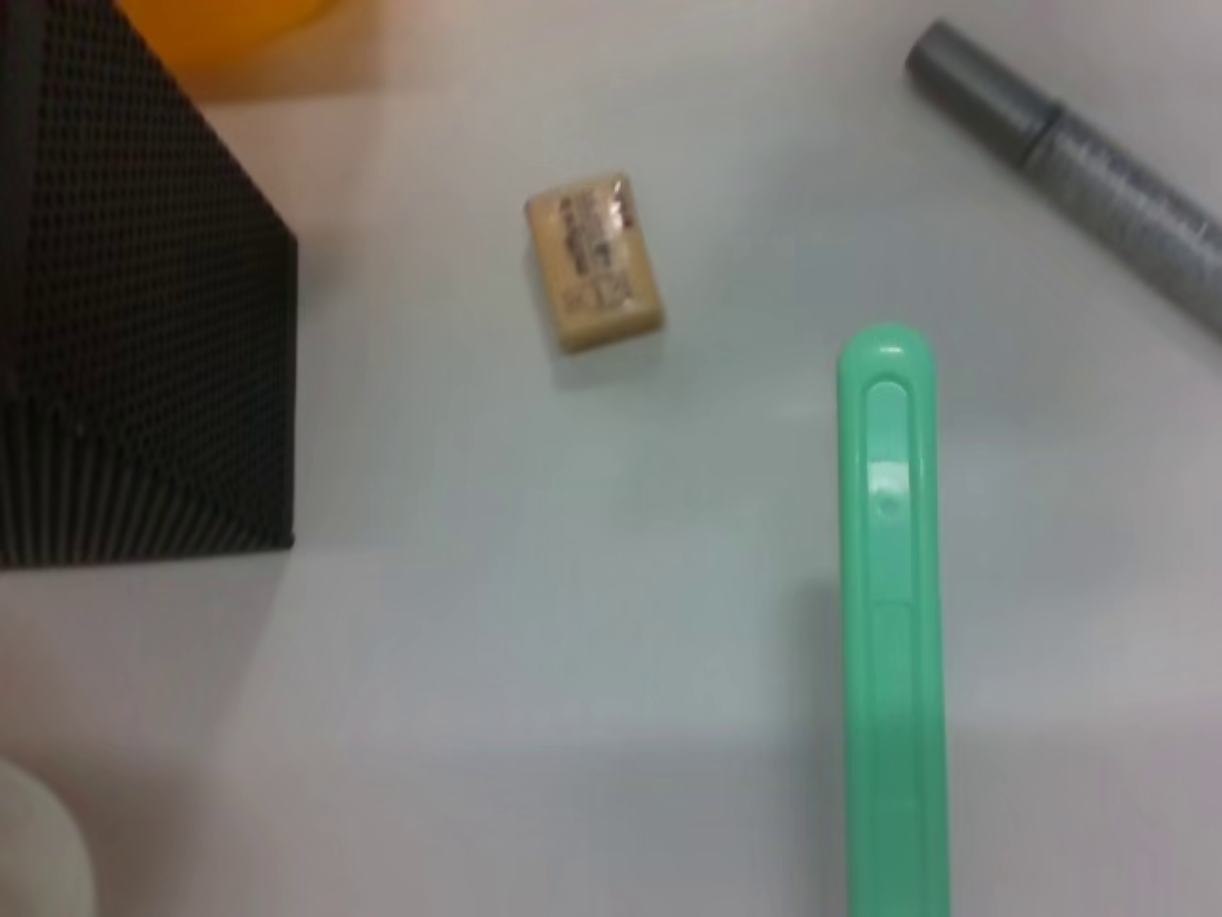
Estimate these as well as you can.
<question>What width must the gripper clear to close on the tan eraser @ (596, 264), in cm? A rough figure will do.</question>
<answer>2 centimeters</answer>
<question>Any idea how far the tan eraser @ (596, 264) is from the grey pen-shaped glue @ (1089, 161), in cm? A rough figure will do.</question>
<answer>10 centimeters</answer>
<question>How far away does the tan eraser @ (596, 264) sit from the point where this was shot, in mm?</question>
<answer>237 millimeters</answer>
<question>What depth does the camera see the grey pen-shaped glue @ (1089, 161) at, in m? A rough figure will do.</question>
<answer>0.23 meters</answer>
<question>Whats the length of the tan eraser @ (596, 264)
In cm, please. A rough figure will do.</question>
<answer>3 centimeters</answer>
